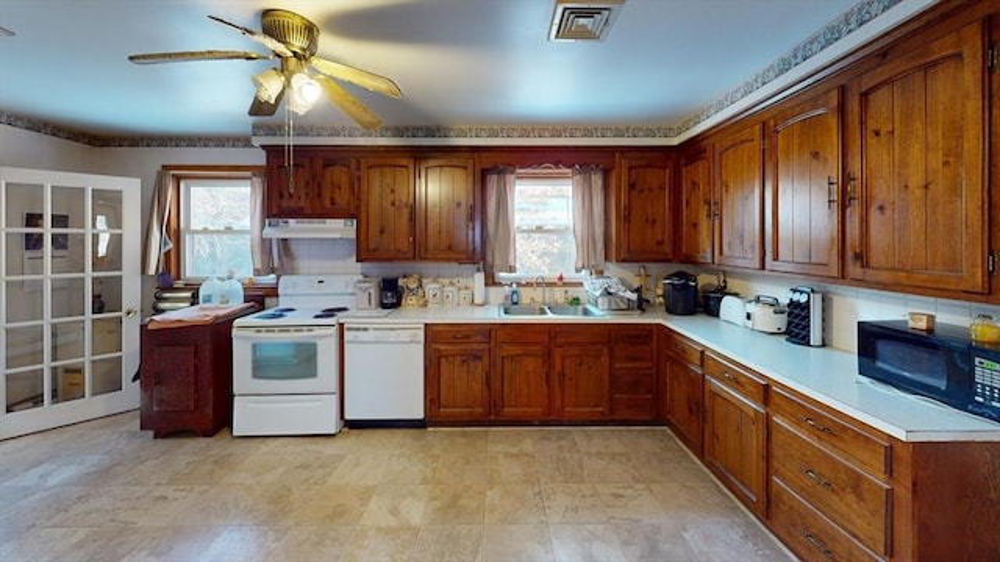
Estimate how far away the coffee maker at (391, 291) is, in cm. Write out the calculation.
Edges: (390, 277), (390, 309)
Physical size ≈ 26.9 cm
Size in pixels = 309 - 277 = 32 px
Focal length ≈ 480 px
Depth = focal length × physical size / size in pixels = 480 × 26.9 / 32 = 403.5 cm
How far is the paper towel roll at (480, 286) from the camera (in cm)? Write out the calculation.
Edges: (479, 271), (479, 305)
Physical size ≈ 29.6 cm
Size in pixels = 305 - 271 = 34 px
Depth = focal length × physical size / size in pixels = 480 × 29.6 / 34 = 417.9 cm
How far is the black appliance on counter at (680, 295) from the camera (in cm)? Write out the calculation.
Edges: (680, 270), (680, 315)
Physical size ≈ 34.5 cm
Size in pixels = 315 - 270 = 45 px
Depth = focal length × physical size / size in pixels = 480 × 34.5 / 45 = 368.0 cm
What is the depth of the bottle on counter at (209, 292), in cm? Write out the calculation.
Edges: (209, 276), (209, 305)
Physical size ≈ 24.0 cm
Size in pixels = 305 - 276 = 29 px
Depth = focal length × physical size / size in pixels = 480 × 24.0 / 29 = 397.2 cm
